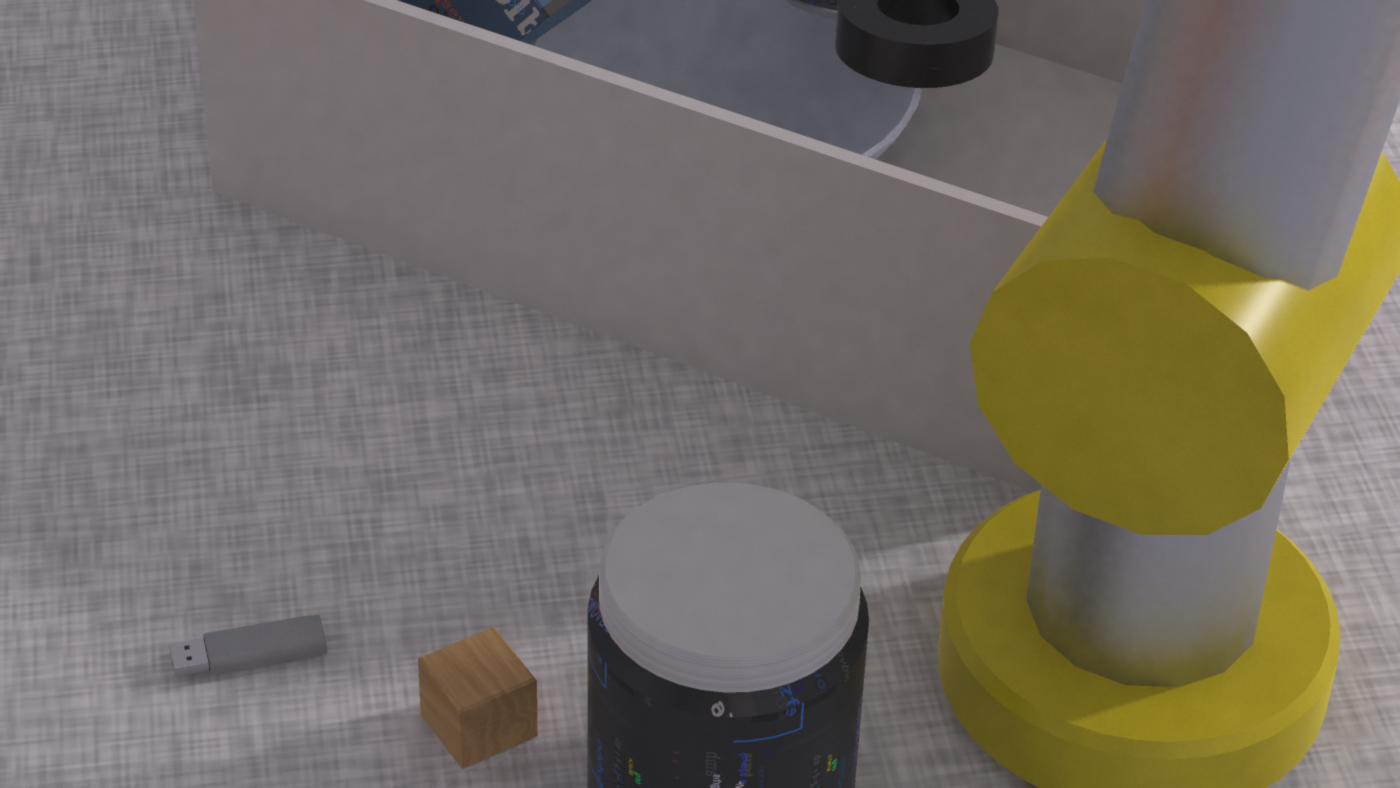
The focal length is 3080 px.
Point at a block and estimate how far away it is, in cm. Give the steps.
Position in the image: (478, 697)
Edges: (455, 643), (502, 751)
Size in pixels = √((502 − 455)² + (751 − 643)²) = 118 px
Physical size ≈ 3.9 cm
Depth = focal length × physical size / size in pixels = 3080 × 3.9 / 118 = 101.8 cm
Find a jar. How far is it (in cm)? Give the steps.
Position in the image: (726, 645)
Edges: (588, 635), (867, 635)
Size in pixels = 867 − 588 = 279 px
Physical size ≈ 8.5 cm
Depth = focal length × physical size / size in pixels = 3080 × 8.5 / 279 = 93.8 cm
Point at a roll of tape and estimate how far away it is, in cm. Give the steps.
Position in the image: (917, 40)
Edges: (835, 44), (994, 44)
Size in pixels = 994 − 835 = 159 px
Physical size ≈ 6.1 cm
Depth = focal length × physical size / size in pixels = 3080 × 6.1 / 159 = 118.2 cm
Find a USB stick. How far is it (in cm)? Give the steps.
Position in the image: (250, 646)
Edges: (172, 660), (324, 634)
Size in pixels = √((324 − 172)² + (660 − 634)²) = 154 px
Physical size ≈ 5.2 cm
Depth = focal length × physical size / size in pixels = 3080 × 5.2 / 154 = 104.0 cm
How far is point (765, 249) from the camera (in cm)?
112.4
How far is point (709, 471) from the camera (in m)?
1.135
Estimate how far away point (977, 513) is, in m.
1.121
